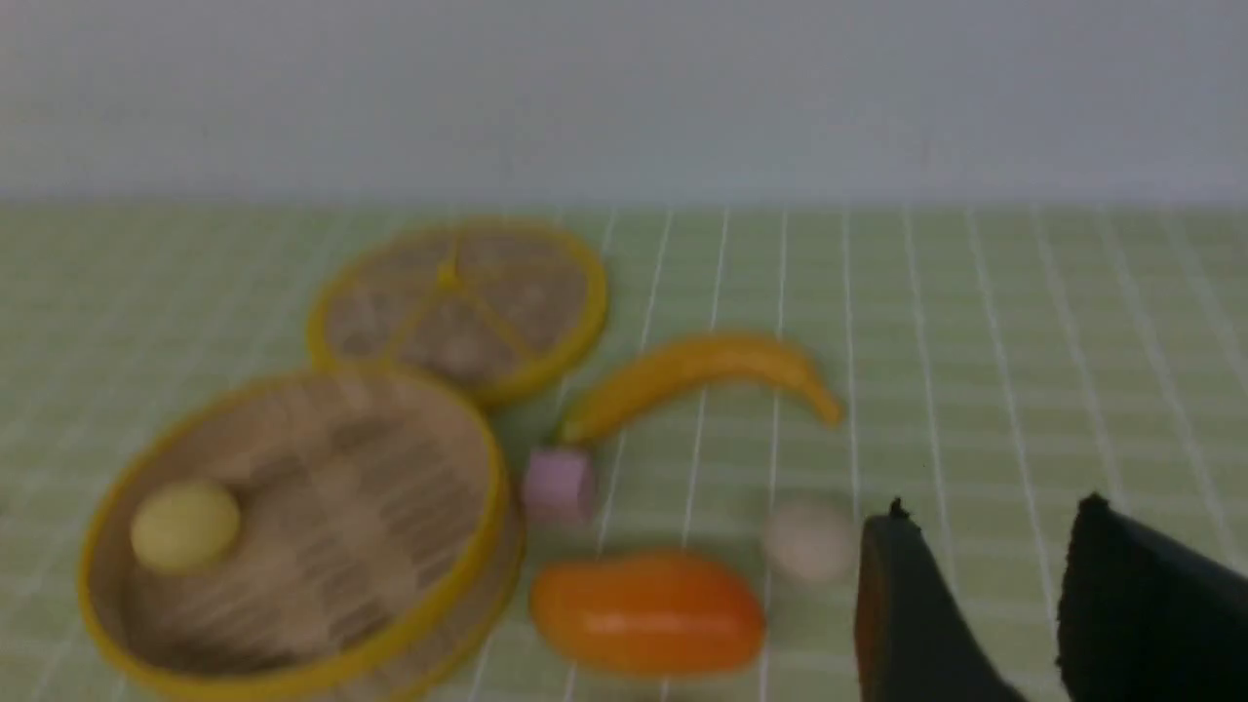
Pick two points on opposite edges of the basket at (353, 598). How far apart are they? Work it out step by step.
Actual span ~ 22.6 cm
Edges: (88, 535), (523, 535)
Apparent span = 523 - 88 = 435 px
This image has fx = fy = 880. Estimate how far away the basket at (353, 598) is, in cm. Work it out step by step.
Distance = focal length * actual span / apparent span = 880 * 22.6 / 435 = 45.7 cm
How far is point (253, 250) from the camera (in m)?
0.728
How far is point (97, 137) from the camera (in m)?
0.781
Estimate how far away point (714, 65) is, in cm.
64.3
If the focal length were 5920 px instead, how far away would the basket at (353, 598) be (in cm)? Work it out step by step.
Distance = focal length * actual span / apparent span = 5920 * 22.6 / 435 = 307.6 cm
